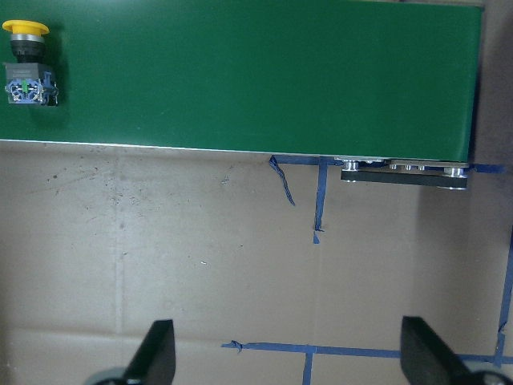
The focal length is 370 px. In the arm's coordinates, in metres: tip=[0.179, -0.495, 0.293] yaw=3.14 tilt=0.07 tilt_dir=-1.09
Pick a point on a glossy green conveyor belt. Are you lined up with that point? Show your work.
Glossy green conveyor belt: pixel (300, 76)
Going straight down, the gripper lands at: (276, 227)
Gap right in the picture ≈ 0.026 m
Gap up in the picture ≈ 0.161 m
Picture right, in the arm's axes = (cos(yaw), sin(yaw)) = (cos(3.14), sin(3.14)) = (-1.000, 0.002)
Picture up, in the arm's axes = (-sin(yaw), cos(yaw)) = (-0.002, -1.000)
Move = gap right × picture right + gap up × picture up = 0.026 × (-1.000, 0.002) + 0.161 × (-0.002, -1.000) = (-0.026, -0.161) m
New position = tip + move = (0.179, -0.495) + (-0.026, -0.161) = (0.153, -0.656) m
Length of the move = √((-0.026)² + (-0.161)²) = 0.163 m
Lined up (within 0.02 m)? 0.163 ≥ 0.02, so no
